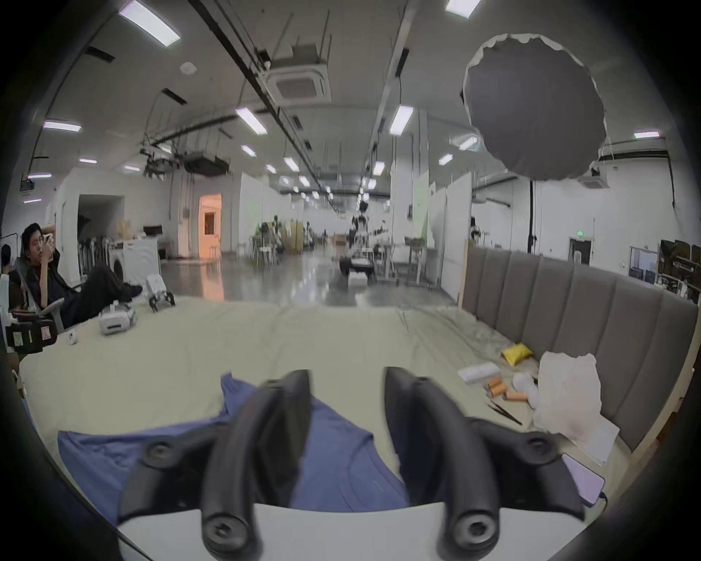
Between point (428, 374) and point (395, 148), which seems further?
point (395, 148)

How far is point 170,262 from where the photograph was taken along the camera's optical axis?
200.45 inches

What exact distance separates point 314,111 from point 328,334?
23.398 ft

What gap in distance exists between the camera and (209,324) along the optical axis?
0.726 meters

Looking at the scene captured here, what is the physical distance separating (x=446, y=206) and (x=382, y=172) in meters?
4.477

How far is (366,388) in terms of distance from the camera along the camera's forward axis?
47.5cm

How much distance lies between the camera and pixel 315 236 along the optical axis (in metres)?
6.962

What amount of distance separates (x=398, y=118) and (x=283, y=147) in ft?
14.493

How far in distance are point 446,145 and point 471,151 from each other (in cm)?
104.4

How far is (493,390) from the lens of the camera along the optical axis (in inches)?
16.09

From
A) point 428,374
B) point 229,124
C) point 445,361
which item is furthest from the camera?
point 229,124

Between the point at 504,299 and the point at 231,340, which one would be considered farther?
the point at 504,299

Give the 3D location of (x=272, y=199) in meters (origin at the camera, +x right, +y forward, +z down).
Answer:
(-2.896, 6.944, -3.002)

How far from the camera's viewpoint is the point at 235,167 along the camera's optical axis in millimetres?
6023

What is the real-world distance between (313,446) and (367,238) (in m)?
4.114

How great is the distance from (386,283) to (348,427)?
11.630 ft

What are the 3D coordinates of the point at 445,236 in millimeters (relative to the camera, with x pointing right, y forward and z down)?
(1576, 3187, -736)

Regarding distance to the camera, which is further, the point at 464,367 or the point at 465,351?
the point at 465,351

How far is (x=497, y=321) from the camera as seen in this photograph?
73.8 centimetres

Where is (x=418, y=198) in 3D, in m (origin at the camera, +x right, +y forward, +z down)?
(1.428, 4.005, -1.735)

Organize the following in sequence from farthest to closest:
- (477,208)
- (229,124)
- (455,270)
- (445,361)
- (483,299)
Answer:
(477,208)
(229,124)
(455,270)
(483,299)
(445,361)

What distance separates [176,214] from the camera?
17.437ft

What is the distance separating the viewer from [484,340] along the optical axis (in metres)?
0.678
